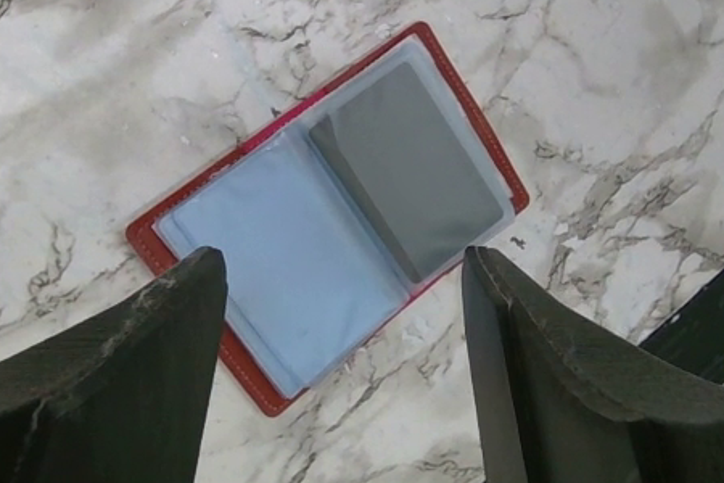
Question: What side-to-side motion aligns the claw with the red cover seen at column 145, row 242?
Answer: 8.5 cm left.

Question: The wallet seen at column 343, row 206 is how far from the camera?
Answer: 29.9 cm.

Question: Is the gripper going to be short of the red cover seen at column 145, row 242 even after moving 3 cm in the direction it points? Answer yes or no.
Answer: Yes.

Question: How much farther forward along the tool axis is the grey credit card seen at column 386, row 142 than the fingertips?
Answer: 12.3 cm.

